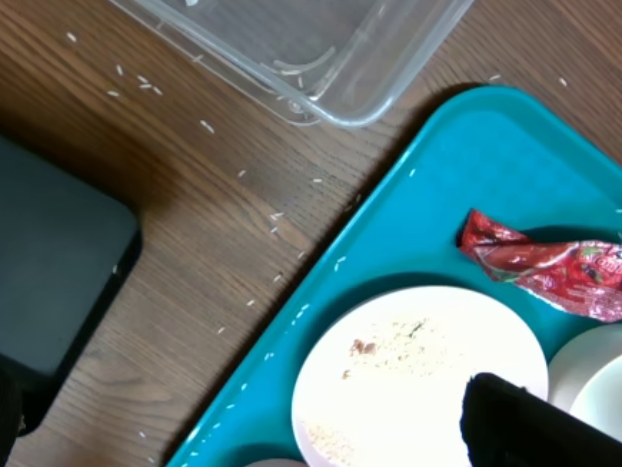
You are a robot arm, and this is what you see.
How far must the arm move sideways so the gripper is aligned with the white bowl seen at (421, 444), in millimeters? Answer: Right by 139 millimeters
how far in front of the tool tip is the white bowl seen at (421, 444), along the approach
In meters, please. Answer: 0.179 meters
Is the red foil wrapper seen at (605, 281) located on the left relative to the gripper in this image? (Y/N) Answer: N
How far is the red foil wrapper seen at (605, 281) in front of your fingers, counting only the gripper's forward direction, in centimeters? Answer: 18.4 centimeters
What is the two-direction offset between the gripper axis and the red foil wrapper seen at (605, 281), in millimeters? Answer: Right by 237 millimeters and down by 93 millimeters
